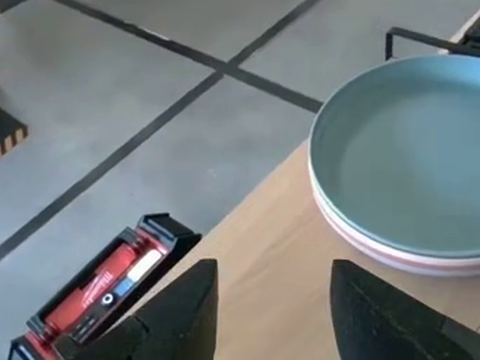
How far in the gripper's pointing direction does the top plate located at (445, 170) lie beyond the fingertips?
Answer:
9.0 inches
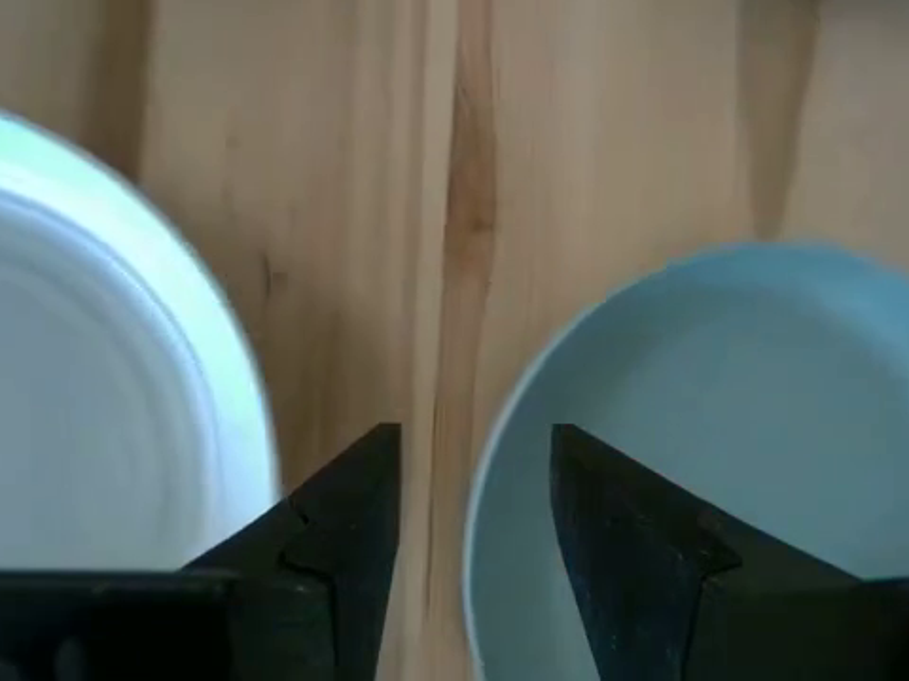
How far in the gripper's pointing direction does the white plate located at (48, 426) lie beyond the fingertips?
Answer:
2.0 inches
